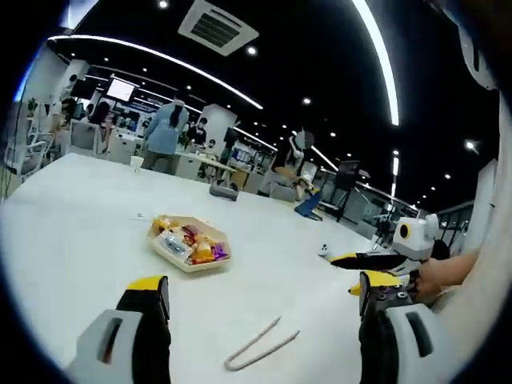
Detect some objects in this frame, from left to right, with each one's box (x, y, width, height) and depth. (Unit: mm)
1. white paper cup: [130, 156, 14, 17], 647 mm
2. wrapped snack: [154, 230, 40, 32], 305 mm
3. wrapped snack: [154, 218, 17, 15], 333 mm
4. wrapped snack: [182, 225, 19, 13], 406 mm
5. wrapped snack: [183, 234, 13, 12], 363 mm
6. wrapped snack: [191, 242, 24, 22], 337 mm
7. wrapped snack: [196, 233, 21, 13], 388 mm
8. wrapped snack: [211, 242, 18, 19], 372 mm
9. computer monitor: [224, 127, 14, 21], 3815 mm
10. white office chair: [270, 184, 27, 18], 1781 mm
11. computer monitor: [334, 161, 27, 29], 1942 mm

